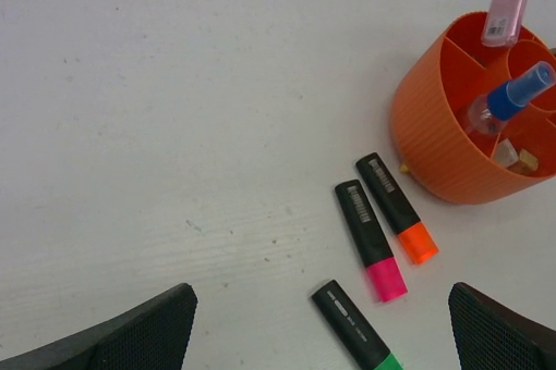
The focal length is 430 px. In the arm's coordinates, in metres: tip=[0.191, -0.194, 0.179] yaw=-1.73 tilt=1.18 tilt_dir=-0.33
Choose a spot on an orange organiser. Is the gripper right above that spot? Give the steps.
Orange organiser: at (458, 69)
Spot straight below the gripper: (233, 349)
Error right in the image ≈ 0.149 m
Error up in the image ≈ 0.219 m
Image right, in the arm's axes = (cos(yaw), sin(yaw)) = (cos(-1.73), sin(-1.73)) = (-0.159, -0.987)
Image up, in the arm's axes = (-sin(yaw), cos(yaw)) = (0.987, -0.159)
Move = error right * image right + error up * image up = 0.149 * (-0.159, -0.987) + 0.219 * (0.987, -0.159) = (0.192, -0.182) m
Goal = tip + move = (0.191, -0.194) + (0.192, -0.182) = (0.383, -0.376) m
Distance to move = sqrt(0.192^2 + (-0.182)^2) = 0.265 m
Lined up (within 0.02 m)? 0.265 >= 0.02, so no
